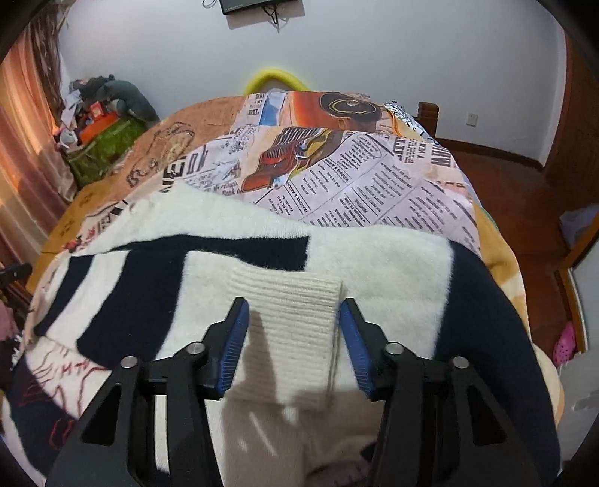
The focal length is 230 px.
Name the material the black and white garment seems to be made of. Knitted fabric
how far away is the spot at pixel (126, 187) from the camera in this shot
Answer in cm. Somewhere near 46.0 cm.
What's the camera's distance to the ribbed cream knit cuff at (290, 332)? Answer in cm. Close to 11.5 cm.
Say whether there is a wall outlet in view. Yes, there is
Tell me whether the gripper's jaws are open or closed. Open
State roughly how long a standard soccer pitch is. A standard soccer pitch is roughly 105 metres long.
